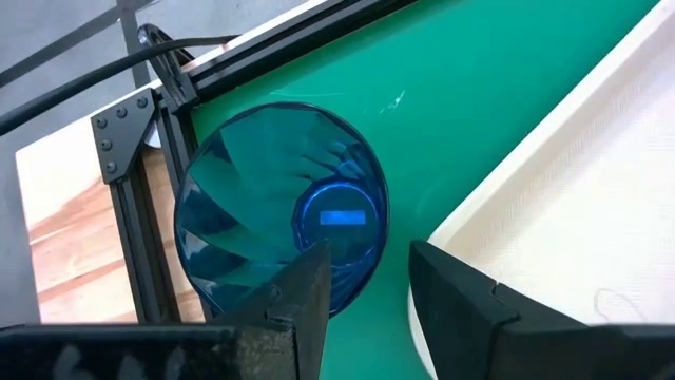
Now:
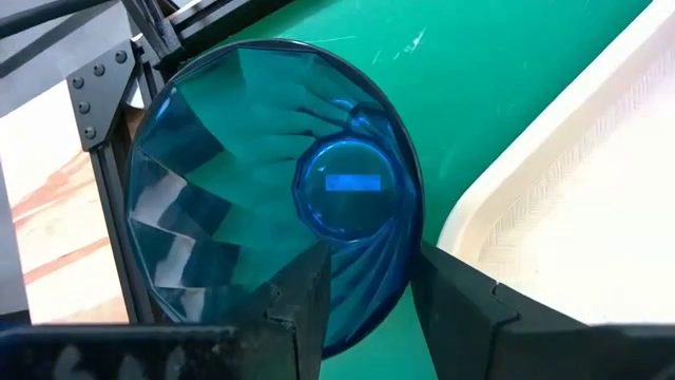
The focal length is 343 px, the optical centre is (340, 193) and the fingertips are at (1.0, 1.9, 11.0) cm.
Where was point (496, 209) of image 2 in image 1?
[470, 233]
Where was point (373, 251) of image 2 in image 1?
[354, 275]
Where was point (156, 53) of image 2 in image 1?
[174, 100]
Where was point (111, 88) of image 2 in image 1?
[132, 129]
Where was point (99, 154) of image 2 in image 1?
[118, 187]
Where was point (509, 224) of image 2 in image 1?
[485, 243]
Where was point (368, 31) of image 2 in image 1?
[356, 89]
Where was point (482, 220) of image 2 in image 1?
[460, 241]
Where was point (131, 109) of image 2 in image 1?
[148, 147]
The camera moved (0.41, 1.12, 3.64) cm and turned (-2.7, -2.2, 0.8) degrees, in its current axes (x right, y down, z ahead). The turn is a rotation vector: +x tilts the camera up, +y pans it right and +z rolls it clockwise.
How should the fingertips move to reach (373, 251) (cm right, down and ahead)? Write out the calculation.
In image 1: (354, 275)
Lens distortion: small, but the parallax is too slight for a reliable depth
Estimated depth ≈ 11.1 cm
Right of the camera = (x − centre x) × depth / focal length = (373 − 340) × 11.1 / 343 = 1.1 cm
Down from the camera = (y − centre y) × depth / focal length = (251 − 193) × 11.1 / 343 = 1.9 cm
Offset = (right, down, depth) − fingertips = (1.1, 1.9, 11.1) − (1.0, 1.9, 11.0) = (0.1, 0.0, 0.1) cm
Between the fingers? yes
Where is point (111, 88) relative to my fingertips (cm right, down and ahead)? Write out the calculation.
In image 1: (132, 129)
Lens distortion: small
Without the rotation = (132, 129) rotated by (2.7, 2.2, -0.8) degrees = (147, 117)
Parallax in x = 147 − 111 = 36 px
Pixels from centre = 147 − 340 = -193 px
Depth = (focal length × move right − pixels from centre × move ahead) / parallax = (343 × 0.41 − (-193) × 3.64) / 36 = (140.63 − (-702.52)) / 36 = 843.15 / 36 = 23.4 cm
Right of the camera ≈ -15.9 cm
Down from the camera ≈ -7.3 cm
Offset = (right, down, depth) − fingertips = (-15.9, -7.3, 23.4) − (1.0, 1.9, 11.0) = (-16.9, -9.2, 12.4) cm
Between the fingers? no
